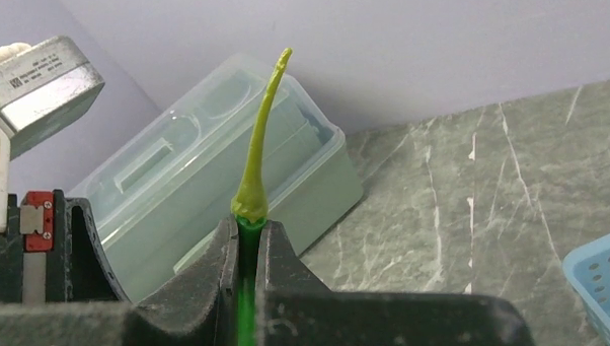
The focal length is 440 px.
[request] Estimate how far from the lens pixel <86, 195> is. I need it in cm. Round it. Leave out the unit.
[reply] 55
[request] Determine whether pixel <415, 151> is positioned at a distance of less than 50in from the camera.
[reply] Yes.
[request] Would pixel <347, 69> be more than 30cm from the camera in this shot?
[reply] Yes.
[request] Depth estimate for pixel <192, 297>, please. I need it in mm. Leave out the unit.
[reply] 80
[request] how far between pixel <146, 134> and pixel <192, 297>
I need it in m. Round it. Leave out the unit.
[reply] 0.54
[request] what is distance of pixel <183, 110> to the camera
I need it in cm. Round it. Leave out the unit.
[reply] 58
